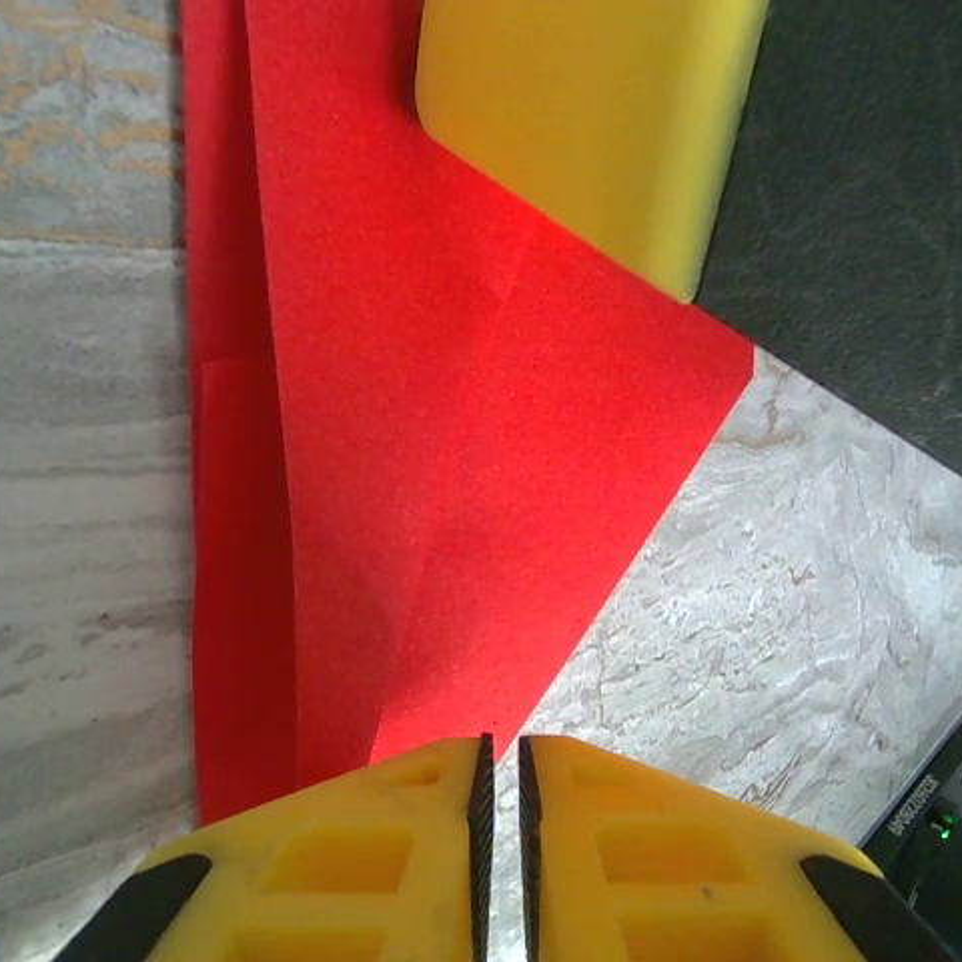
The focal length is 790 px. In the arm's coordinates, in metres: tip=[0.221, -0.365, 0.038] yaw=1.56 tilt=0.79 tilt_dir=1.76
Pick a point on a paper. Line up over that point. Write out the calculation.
Paper: pixel (445, 441)
Spot straight below the gripper: (401, 708)
Offset right in the picture ~ 0.006 m
Offset up in the picture ~ 0.037 m
Picture right, in the arm's axes = (cos(yaw), sin(yaw)) = (cos(1.56), sin(1.56)) = (0.011, 1.000)
Picture up, in the arm's axes = (-sin(yaw), cos(yaw)) = (-1.000, 0.011)
Move = offset right * picture right + offset up * picture up = 0.006 * (0.011, 1.000) + 0.037 * (-1.000, 0.011) = (-0.037, 0.006) m
Goal = tip + move = (0.221, -0.365) + (-0.037, 0.006) = (0.184, -0.359) m
Distance to move = sqrt((-0.037)**2 + 0.006**2) = 0.037 m
Lined up before the move (within 0.02 m)? 0.037 >= 0.02, so no
